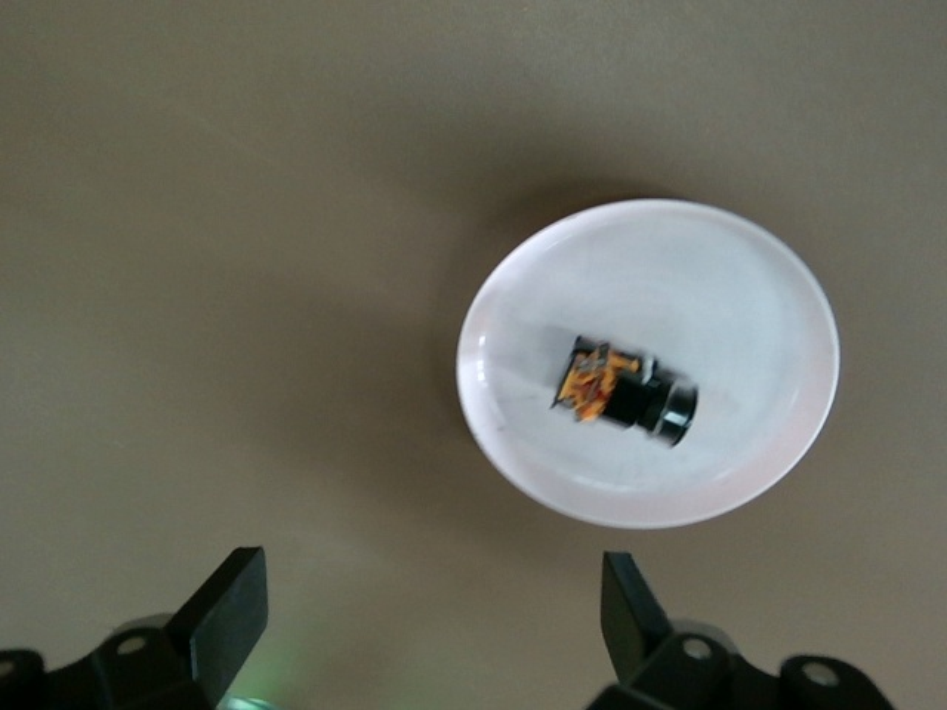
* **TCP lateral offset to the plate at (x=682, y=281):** Right by 11.1 centimetres.
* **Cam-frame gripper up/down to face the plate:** Up.
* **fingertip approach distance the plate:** 12.2 centimetres.
